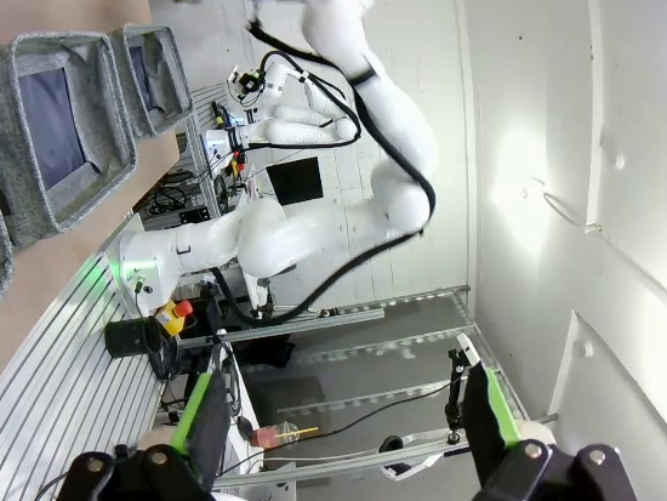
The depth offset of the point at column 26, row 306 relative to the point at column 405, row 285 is -12.6 feet.
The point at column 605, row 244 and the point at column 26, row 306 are 8.0 feet apart.
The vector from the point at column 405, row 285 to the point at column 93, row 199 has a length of 12.9 feet.
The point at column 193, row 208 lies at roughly 6.9 feet from the camera.
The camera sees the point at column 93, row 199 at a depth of 1.6 feet.
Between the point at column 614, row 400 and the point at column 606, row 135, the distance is 4.8 feet.
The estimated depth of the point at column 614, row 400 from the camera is 6.7 feet.
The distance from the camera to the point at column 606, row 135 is 6.3 feet.
